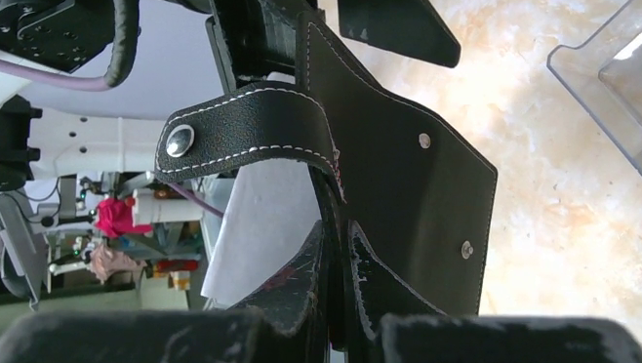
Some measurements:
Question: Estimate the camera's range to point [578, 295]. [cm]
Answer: 30 centimetres

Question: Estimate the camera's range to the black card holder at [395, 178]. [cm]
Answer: 16 centimetres

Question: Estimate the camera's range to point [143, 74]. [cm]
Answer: 80 centimetres

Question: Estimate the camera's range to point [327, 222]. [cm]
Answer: 13 centimetres

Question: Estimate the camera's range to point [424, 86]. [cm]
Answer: 44 centimetres

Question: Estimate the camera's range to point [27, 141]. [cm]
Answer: 44 centimetres

